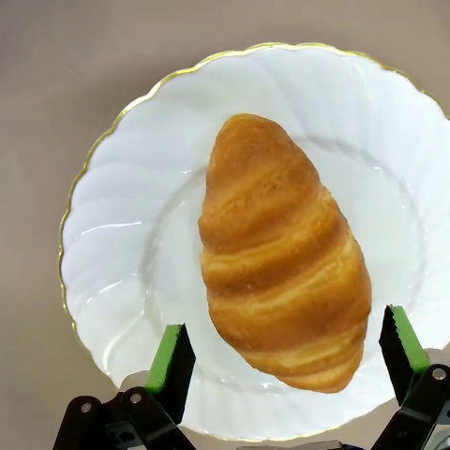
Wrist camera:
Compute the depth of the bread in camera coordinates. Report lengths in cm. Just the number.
11.8

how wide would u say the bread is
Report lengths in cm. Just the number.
6.2

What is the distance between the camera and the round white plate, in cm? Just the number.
14.7

